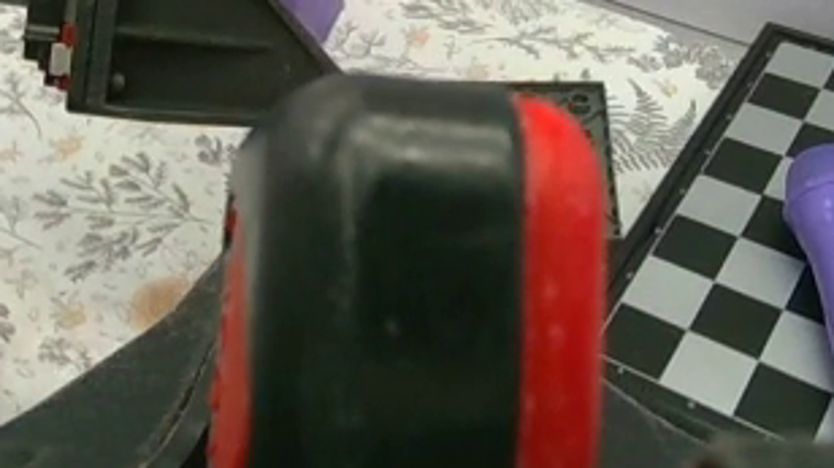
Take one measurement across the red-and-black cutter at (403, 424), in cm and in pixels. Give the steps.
Physical size ~ 2.2 cm
Endpoints: (216, 411), (594, 438)
Size in the image = sqrt((594 - 216)**2 + (438 - 411)**2) = 379 px
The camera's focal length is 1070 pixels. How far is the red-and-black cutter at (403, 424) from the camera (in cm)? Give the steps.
Depth = focal length * physical size / size in the image = 1070 * 2.2 / 379 = 6.2 cm
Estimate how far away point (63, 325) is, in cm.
58.4
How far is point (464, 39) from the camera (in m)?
0.743
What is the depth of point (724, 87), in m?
0.658
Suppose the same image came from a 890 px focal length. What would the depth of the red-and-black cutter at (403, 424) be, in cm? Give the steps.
Depth = focal length * physical size / size in the image = 890 * 2.2 / 379 = 5.2 cm
